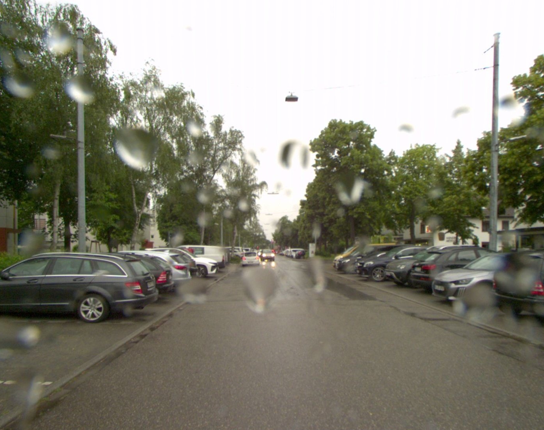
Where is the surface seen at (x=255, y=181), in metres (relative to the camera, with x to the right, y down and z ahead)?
(-2.17, -4.24, 48.46)

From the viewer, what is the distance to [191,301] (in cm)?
1162

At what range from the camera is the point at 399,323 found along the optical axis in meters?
8.09

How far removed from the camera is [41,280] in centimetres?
734

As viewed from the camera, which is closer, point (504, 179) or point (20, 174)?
point (504, 179)

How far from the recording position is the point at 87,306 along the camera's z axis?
723 centimetres

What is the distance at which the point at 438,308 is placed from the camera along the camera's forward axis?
10.0m

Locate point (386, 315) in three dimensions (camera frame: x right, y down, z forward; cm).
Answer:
(296, 262, 905)

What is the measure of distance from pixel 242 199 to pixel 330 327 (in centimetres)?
3290

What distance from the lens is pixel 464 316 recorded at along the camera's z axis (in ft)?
29.4

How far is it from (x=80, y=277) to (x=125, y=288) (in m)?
0.96

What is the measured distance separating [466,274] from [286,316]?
5.41 metres

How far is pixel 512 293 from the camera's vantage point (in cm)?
760

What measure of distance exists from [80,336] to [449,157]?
28.8 metres

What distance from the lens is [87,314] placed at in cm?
719

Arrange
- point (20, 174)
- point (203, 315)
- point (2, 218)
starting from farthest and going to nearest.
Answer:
point (2, 218) > point (20, 174) > point (203, 315)

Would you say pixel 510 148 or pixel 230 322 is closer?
pixel 230 322

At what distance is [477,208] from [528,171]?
1151 centimetres

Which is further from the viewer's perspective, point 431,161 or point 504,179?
point 431,161

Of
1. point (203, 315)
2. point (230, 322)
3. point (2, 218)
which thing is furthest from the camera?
point (2, 218)

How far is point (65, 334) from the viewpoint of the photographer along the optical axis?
6759 millimetres

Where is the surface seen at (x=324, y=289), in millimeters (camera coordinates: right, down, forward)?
(2151, 3105, 14564)

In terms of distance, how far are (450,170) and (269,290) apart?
824 inches
